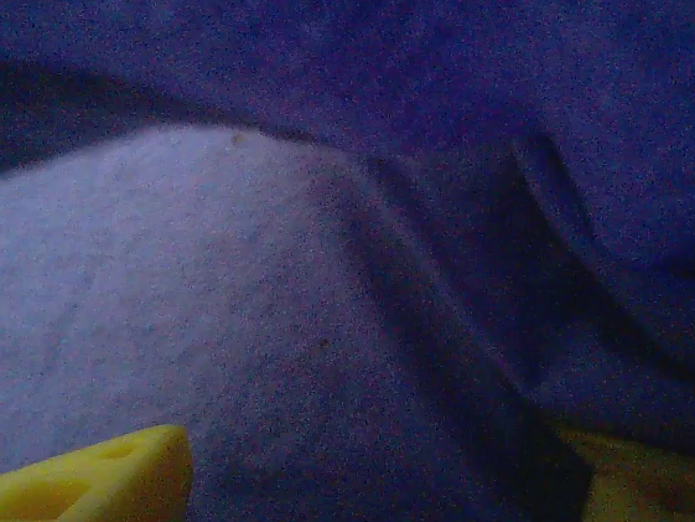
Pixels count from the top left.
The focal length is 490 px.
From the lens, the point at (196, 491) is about 96 mm away.
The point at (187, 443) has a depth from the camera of 93 mm.
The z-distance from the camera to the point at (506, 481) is 89 mm.
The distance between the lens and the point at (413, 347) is 86 mm.
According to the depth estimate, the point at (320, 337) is 94 mm from the camera.
